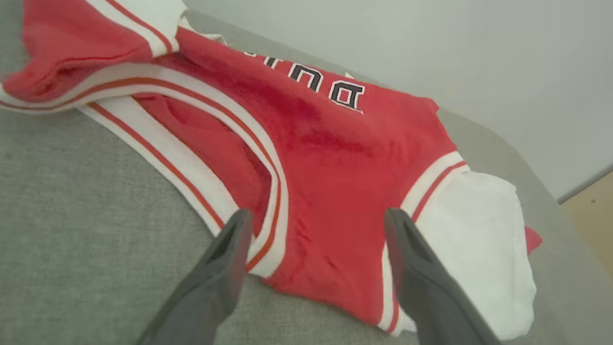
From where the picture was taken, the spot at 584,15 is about 62 centimeters away.
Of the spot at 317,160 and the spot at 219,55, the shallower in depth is the spot at 219,55.
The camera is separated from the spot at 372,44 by 57 centimeters.
